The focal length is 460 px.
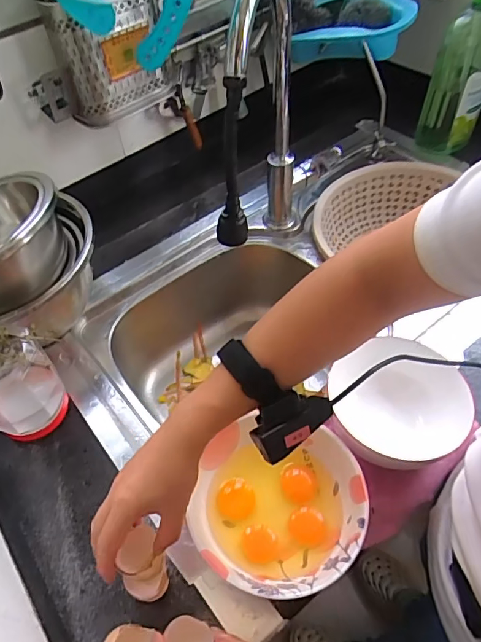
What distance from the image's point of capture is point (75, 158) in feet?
2.678

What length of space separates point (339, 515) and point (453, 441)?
0.149m

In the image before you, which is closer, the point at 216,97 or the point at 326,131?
the point at 216,97

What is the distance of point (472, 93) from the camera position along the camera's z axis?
0.851 meters

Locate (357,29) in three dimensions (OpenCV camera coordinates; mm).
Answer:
(192, -481, 793)

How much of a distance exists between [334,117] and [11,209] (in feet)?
2.912

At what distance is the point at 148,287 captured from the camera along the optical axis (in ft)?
2.489

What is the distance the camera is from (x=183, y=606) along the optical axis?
1.466 ft

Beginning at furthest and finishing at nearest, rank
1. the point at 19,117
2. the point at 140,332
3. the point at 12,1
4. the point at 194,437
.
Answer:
the point at 140,332, the point at 19,117, the point at 12,1, the point at 194,437

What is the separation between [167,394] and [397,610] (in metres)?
0.805

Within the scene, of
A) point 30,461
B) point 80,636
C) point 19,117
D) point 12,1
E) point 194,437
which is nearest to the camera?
point 194,437

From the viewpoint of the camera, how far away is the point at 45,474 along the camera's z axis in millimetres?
540

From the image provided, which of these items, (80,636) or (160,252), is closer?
(80,636)

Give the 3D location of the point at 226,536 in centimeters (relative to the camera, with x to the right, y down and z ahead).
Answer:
(-1.6, 22.5, 47.2)

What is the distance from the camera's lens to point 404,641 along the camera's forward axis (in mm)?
1052

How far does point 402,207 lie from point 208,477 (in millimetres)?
700

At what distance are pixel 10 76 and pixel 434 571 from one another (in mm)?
842

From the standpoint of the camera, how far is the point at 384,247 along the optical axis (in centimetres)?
36.2

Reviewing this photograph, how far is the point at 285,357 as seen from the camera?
0.379 meters

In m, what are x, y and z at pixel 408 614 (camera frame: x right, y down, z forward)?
(0.393, 0.692, 1.090)

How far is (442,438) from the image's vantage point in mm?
522

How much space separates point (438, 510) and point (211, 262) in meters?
0.510

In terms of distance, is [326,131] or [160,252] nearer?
[160,252]
